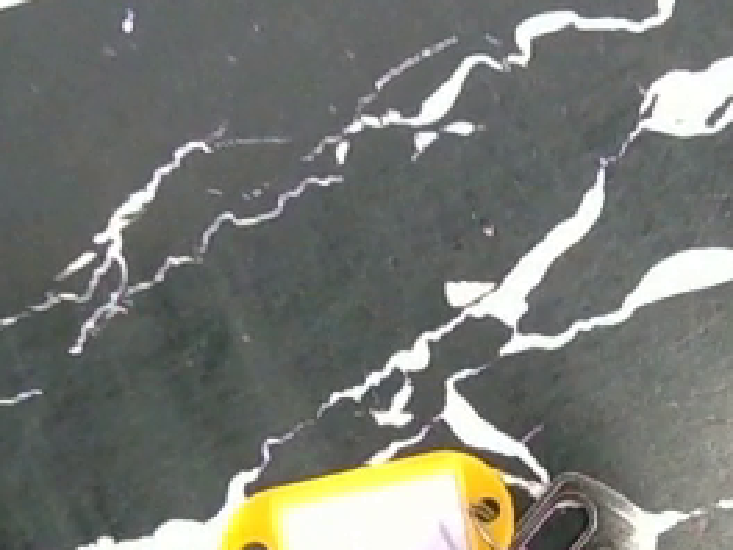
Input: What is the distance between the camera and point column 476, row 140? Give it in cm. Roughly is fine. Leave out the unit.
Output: 18
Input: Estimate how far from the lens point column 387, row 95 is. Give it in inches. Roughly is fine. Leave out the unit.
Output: 7
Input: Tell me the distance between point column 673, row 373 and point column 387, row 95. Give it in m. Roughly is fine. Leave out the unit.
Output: 0.07
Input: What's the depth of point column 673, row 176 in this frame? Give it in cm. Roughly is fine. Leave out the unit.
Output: 17
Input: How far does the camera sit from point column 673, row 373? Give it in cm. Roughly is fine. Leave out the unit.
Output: 17
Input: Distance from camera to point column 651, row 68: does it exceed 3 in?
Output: Yes.
